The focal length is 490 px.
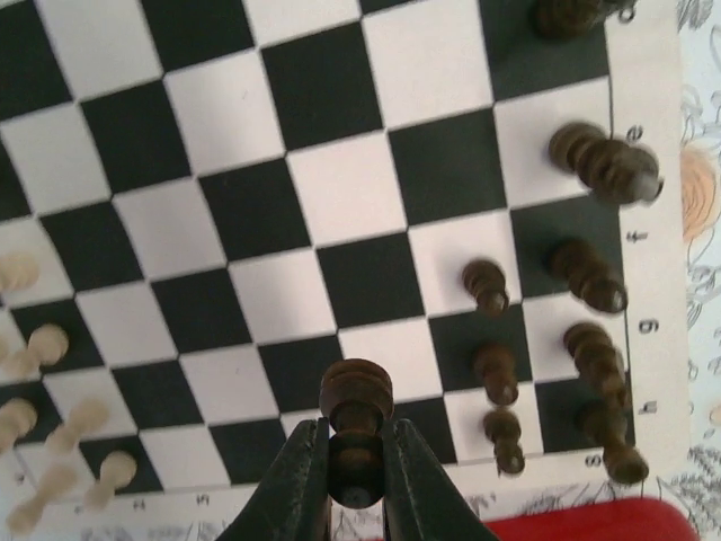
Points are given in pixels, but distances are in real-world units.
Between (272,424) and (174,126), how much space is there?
13.5cm

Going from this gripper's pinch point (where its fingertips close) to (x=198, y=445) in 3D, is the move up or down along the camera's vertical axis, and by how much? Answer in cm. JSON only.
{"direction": "down", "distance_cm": 5.0}

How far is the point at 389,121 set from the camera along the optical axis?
17.1 cm

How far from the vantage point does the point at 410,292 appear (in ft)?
0.635

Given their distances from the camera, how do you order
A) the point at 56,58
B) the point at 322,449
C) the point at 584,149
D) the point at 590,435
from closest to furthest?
1. the point at 322,449
2. the point at 584,149
3. the point at 56,58
4. the point at 590,435

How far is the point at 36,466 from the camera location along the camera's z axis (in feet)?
0.818

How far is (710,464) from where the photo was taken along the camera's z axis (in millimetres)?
209

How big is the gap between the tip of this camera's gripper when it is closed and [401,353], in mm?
110

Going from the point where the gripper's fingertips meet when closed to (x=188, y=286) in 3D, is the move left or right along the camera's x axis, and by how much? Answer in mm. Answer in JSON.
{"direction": "left", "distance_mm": 71}

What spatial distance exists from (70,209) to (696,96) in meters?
0.233

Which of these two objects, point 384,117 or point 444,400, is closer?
point 384,117

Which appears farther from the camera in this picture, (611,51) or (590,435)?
(590,435)

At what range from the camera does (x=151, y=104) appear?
17.7cm

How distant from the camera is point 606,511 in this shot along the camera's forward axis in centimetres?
21.7

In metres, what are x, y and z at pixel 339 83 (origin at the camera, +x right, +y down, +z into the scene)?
(-0.007, -0.065, 0.168)

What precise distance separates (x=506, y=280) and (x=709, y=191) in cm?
7.4

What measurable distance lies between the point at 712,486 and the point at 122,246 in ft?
0.889

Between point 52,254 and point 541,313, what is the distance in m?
0.204

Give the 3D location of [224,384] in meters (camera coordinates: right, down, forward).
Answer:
(-0.061, 0.052, 0.218)

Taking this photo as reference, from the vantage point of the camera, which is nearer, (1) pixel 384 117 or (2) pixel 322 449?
(2) pixel 322 449

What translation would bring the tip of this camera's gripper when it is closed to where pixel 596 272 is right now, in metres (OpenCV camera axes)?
(0.075, -0.034, 0.059)

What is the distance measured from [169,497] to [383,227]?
0.182m

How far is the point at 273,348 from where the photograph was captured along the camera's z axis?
0.209 m

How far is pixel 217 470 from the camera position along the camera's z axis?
237 mm

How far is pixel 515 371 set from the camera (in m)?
0.201

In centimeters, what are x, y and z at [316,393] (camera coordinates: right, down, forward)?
(-2.0, 5.4, 21.5)

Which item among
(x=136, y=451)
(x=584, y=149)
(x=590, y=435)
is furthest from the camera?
(x=136, y=451)
